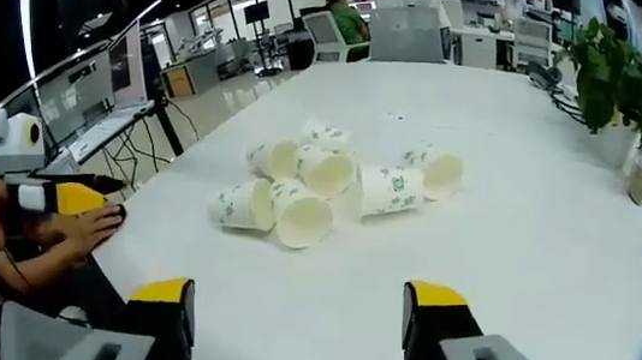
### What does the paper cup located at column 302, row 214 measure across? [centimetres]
6.8 cm

